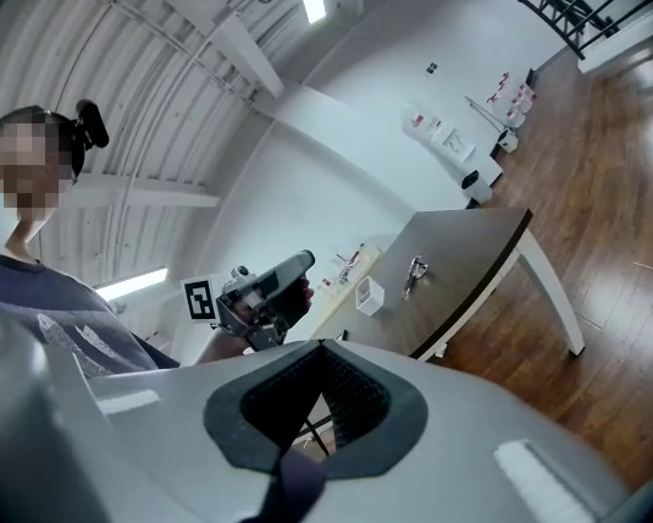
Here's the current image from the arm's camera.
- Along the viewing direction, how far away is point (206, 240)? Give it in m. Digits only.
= 2.38
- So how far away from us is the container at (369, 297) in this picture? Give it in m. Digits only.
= 0.70
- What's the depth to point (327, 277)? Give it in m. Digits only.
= 2.32
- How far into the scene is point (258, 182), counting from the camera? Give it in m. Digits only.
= 2.16
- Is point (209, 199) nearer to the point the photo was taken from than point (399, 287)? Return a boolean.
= False
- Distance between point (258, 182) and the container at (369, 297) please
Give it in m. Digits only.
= 2.13
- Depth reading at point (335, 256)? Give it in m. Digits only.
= 2.26
